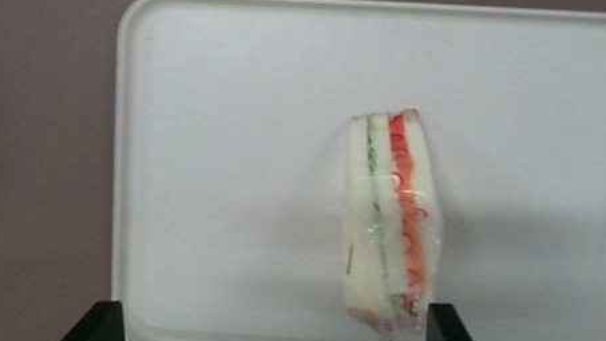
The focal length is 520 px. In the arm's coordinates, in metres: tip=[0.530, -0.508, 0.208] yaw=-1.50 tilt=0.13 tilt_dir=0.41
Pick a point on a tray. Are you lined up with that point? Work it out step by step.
Tray: at (221, 150)
Going straight down, the gripper lands at: (312, 203)
Error right in the image ≈ -0.064 m
Error up in the image ≈ 0.039 m
Image right, in the arm's axes = (cos(yaw), sin(yaw)) = (cos(-1.50), sin(-1.50)) = (0.071, -0.997)
Image up, in the arm's axes = (-sin(yaw), cos(yaw)) = (0.997, 0.071)
Move = error right × image right + error up × image up = -0.064 × (0.071, -0.997) + 0.039 × (0.997, 0.071) = (0.034, 0.067) m
Target = tip + move = (0.530, -0.508) + (0.034, 0.067) = (0.564, -0.441) m
Length of the move = √(0.034² + 0.067²) = 0.075 m
Lined up (within 0.02 m)? 0.075 ≥ 0.02, so no
